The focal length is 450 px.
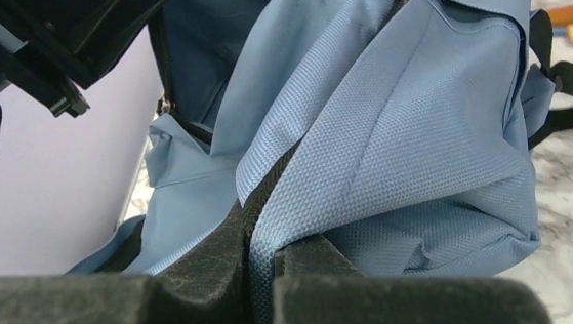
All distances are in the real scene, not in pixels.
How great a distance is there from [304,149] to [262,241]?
1.30 inches

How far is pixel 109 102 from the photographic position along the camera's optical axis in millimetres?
786

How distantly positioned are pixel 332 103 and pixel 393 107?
21 millimetres

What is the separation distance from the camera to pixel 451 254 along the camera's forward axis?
164 millimetres

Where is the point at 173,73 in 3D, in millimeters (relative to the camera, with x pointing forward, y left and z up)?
(296, 75, 60)

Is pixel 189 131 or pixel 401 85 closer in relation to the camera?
pixel 401 85

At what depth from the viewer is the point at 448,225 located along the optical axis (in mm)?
163

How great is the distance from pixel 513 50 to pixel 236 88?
0.439 feet

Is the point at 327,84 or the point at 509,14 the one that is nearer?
the point at 327,84

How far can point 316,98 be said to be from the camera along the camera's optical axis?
0.14 metres

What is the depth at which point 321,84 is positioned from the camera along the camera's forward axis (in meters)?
0.14

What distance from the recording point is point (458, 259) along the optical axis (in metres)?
0.17

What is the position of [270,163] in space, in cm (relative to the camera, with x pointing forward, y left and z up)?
(12.5, 0.5, 0.0)

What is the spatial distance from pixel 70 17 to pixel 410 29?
16.8cm

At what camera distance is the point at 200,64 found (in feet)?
0.99

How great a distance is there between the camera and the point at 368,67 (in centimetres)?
14.4

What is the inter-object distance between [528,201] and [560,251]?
1.030 feet

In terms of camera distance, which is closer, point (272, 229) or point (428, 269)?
point (272, 229)

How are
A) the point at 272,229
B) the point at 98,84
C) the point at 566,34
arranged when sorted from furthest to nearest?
the point at 98,84
the point at 566,34
the point at 272,229

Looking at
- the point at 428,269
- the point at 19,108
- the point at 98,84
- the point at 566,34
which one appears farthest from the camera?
the point at 98,84

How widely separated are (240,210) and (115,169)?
30.18 inches

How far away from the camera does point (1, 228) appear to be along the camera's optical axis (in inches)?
27.02

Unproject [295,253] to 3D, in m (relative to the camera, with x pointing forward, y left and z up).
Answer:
(0.088, -0.002, -0.018)
